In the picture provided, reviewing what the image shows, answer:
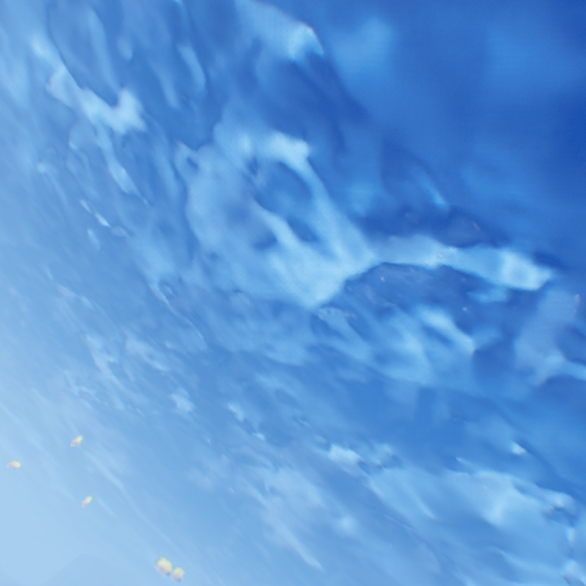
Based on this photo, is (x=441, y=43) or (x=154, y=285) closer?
(x=441, y=43)

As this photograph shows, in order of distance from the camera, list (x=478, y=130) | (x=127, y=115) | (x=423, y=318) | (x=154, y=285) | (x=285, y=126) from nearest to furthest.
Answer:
(x=478, y=130), (x=285, y=126), (x=423, y=318), (x=127, y=115), (x=154, y=285)

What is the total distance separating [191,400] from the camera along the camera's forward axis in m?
19.5

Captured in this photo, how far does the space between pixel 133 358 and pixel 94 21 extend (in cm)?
1291

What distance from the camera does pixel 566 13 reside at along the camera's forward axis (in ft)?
23.1

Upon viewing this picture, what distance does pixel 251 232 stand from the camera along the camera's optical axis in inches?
493

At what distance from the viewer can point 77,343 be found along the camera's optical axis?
74.1 ft

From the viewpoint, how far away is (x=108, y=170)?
46.1 ft

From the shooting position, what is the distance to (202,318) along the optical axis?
1587cm

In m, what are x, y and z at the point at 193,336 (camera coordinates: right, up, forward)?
(-3.43, -1.43, 16.76)

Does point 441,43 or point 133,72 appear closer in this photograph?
point 441,43

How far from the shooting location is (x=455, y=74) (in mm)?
8143

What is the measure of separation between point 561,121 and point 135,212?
1100cm

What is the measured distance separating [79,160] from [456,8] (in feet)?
37.1

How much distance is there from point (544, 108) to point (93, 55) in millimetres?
10049

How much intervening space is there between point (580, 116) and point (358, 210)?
4.13 m

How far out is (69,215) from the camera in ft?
54.4

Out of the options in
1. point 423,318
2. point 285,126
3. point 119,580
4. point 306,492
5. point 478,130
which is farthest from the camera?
point 119,580

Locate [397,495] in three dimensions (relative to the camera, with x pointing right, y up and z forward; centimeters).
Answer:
(307, -613, 1577)

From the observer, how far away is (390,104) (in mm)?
8918

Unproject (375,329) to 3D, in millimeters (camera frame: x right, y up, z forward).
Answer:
(1900, -855, 12247)

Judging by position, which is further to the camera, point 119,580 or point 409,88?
point 119,580

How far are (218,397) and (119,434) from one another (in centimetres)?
1123
